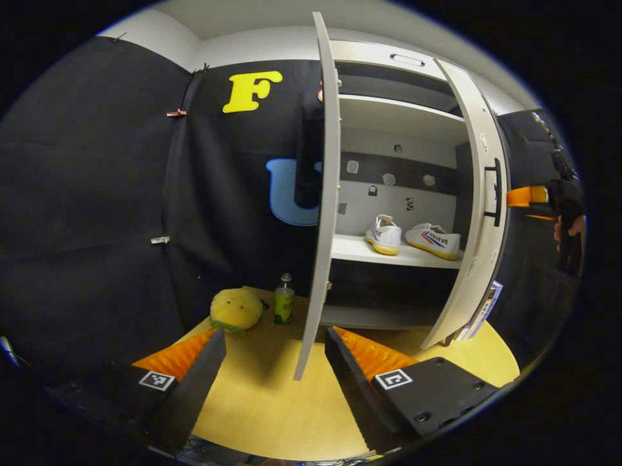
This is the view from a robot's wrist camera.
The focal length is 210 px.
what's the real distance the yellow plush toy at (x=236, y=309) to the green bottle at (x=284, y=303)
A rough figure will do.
Around 152 millimetres.

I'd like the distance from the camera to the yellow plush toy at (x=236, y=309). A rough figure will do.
Around 531 millimetres.

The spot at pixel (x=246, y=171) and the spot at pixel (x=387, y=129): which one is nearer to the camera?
The spot at pixel (x=387, y=129).

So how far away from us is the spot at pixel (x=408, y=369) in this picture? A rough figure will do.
Around 75 millimetres.

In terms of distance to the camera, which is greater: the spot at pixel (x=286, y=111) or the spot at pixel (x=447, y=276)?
The spot at pixel (x=286, y=111).

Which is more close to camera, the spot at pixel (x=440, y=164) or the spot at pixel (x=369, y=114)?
The spot at pixel (x=369, y=114).

